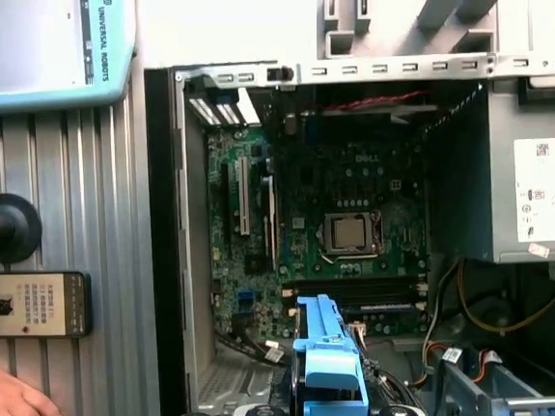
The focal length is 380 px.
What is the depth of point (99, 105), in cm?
44.8
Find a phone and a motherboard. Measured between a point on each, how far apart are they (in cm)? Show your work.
Phone: at (36, 304), depth ≈ 44.5 cm
Motherboard: at (311, 219), depth ≈ 43.5 cm
Gap across the image ≈ 33.9 cm
Depth gap = 44.5 - 43.5 = 1.0 cm
Distance = √(gap across the image² + depth gap²) = √(33.9² + 1.0²) = 33.9 cm
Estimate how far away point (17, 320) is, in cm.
44.7
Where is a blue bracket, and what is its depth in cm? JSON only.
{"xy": [332, 356], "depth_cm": 13.4}
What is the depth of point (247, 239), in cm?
43.6
